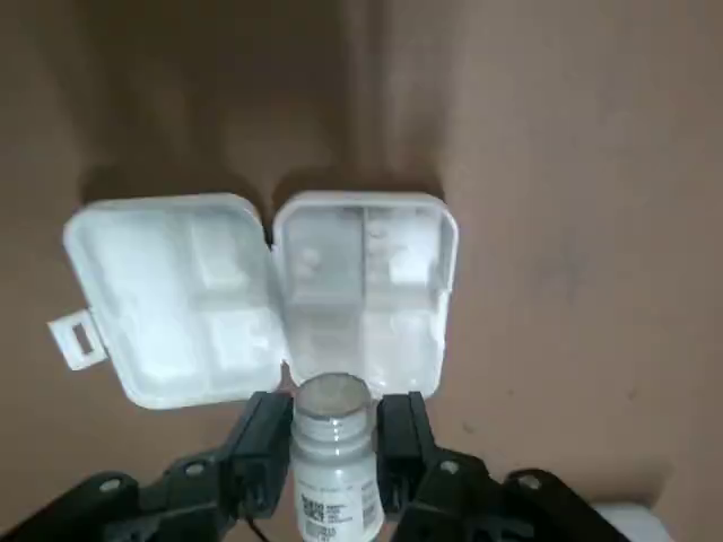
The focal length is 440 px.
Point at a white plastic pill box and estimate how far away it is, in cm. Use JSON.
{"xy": [362, 204], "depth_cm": 17.1}
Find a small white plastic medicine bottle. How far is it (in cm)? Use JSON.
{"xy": [330, 480], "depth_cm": 12.1}
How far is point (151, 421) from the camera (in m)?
0.260
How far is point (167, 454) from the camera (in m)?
0.277
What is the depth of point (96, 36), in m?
0.151
